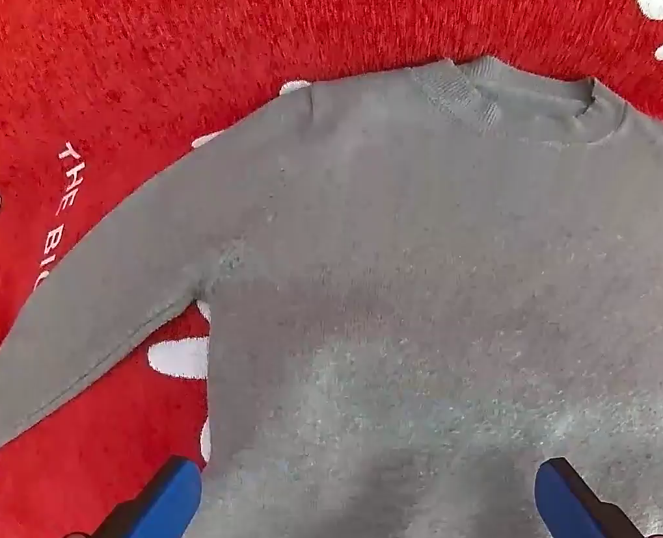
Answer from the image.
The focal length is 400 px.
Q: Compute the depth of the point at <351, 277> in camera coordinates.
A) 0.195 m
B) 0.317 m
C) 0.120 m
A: A)
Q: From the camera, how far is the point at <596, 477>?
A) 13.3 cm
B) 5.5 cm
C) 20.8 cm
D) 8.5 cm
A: A)
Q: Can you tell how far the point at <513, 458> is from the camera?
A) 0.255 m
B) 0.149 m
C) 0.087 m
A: B)
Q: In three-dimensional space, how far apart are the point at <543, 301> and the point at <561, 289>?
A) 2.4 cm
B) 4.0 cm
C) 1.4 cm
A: C)
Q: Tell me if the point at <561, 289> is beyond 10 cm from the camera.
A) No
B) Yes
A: B)
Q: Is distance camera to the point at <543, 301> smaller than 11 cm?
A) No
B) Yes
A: A)
